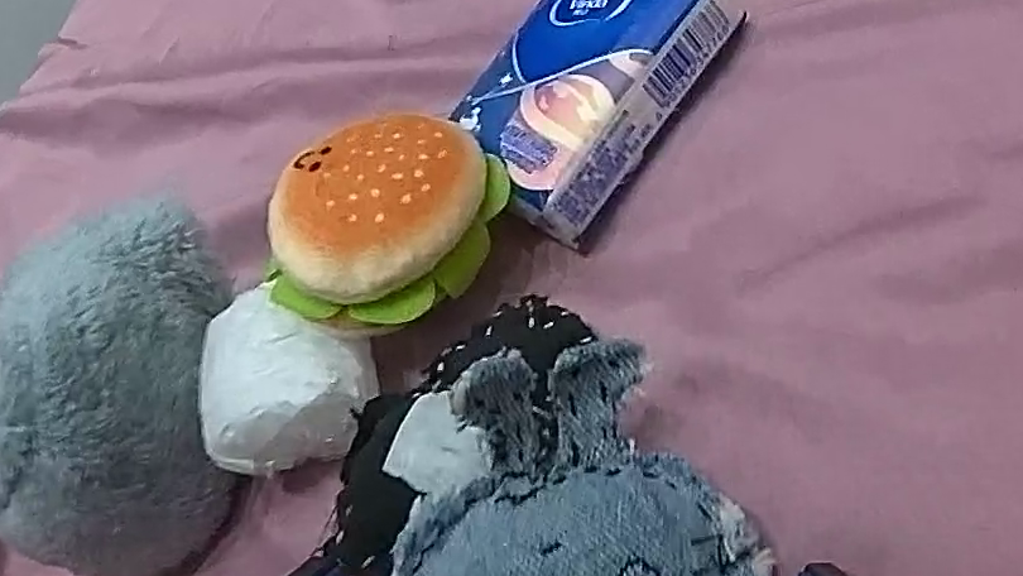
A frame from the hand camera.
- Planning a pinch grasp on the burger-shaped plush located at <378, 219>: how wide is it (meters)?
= 0.048
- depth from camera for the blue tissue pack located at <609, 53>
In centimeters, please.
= 20.4
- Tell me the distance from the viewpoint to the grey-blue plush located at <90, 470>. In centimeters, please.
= 18.8
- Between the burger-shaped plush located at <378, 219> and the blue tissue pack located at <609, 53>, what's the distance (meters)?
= 0.064
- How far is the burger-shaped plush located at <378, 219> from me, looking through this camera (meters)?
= 0.191
